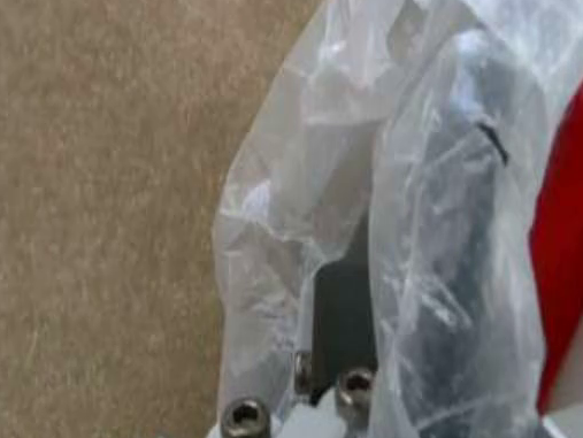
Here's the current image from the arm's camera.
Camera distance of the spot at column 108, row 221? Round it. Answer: 36 centimeters
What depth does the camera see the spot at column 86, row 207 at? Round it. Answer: 36 centimeters
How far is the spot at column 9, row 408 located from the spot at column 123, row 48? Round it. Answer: 20 centimeters
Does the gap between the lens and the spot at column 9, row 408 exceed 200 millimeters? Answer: Yep
